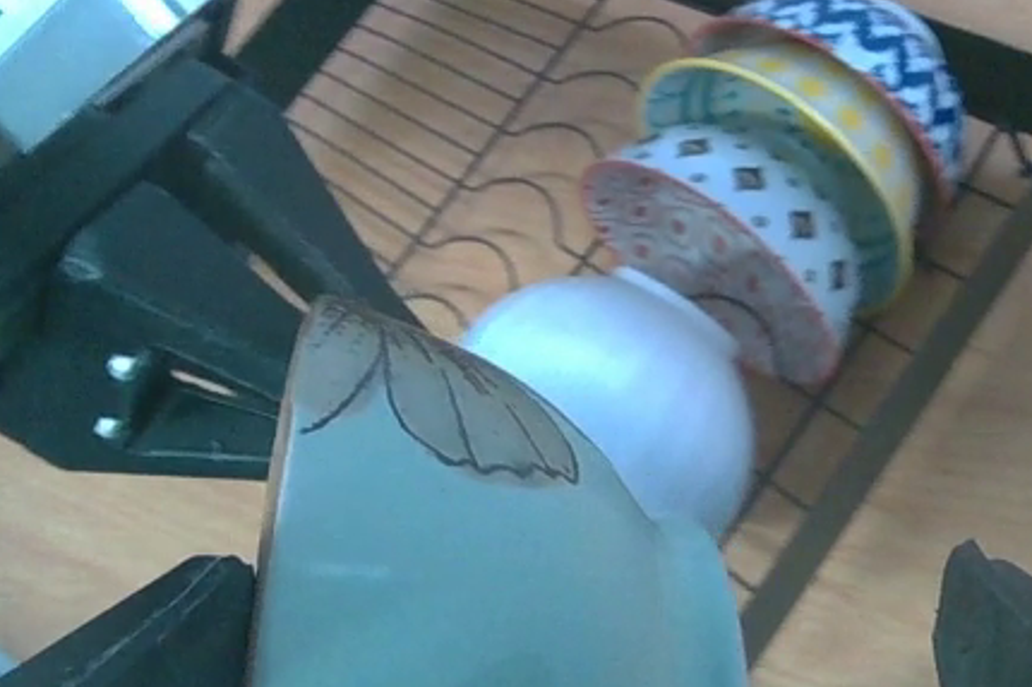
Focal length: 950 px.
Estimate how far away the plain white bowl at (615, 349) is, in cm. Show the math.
Physical span ~ 9.7 cm
Edges: (534, 284), (750, 479)
Span in pixels = sqrt((750 - 534)**2 + (479 - 284)**2) = 291 px
Distance from the camera = focal length * physical span / span in pixels = 950 * 9.7 / 291 = 31.7 cm
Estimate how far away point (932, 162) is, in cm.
31.6
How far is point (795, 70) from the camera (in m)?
0.313
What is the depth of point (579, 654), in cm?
10.5
